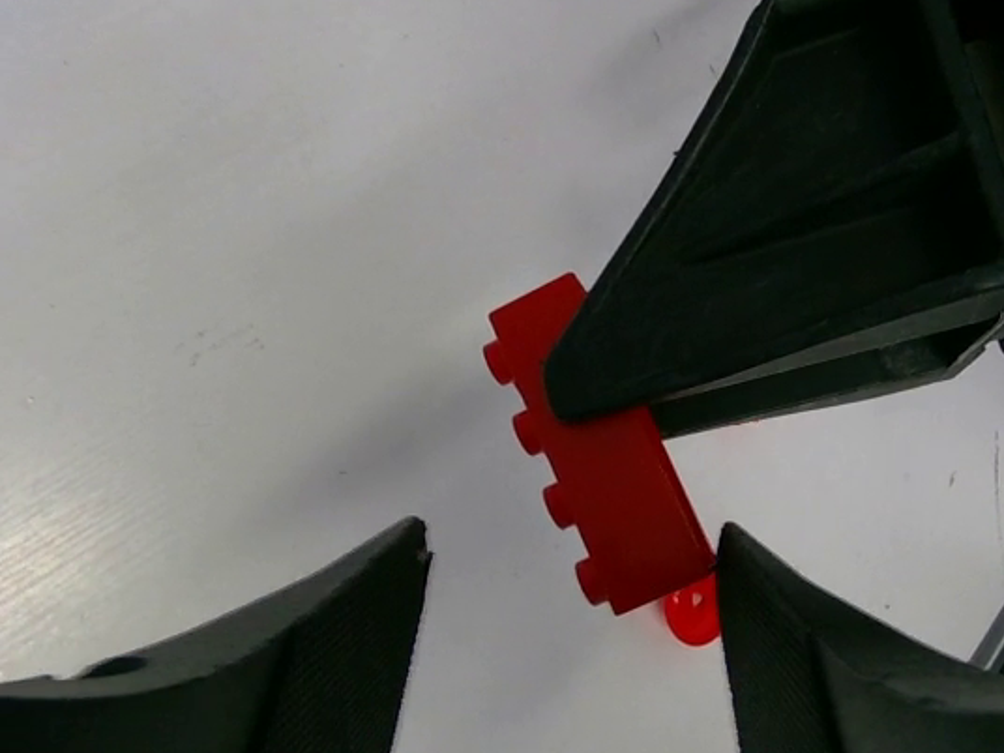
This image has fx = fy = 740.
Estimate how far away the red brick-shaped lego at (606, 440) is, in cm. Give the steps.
True size ≈ 2.1 cm
Opposite edges: (550, 466), (652, 419)
Size in pixels = √((652 - 550)² + (466 - 419)²) = 112 px
Distance = focal length · true size / size in pixels = 740 · 2.1 / 112 = 13.9 cm
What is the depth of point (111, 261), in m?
0.26
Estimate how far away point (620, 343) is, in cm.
13.0
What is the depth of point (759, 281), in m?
0.12
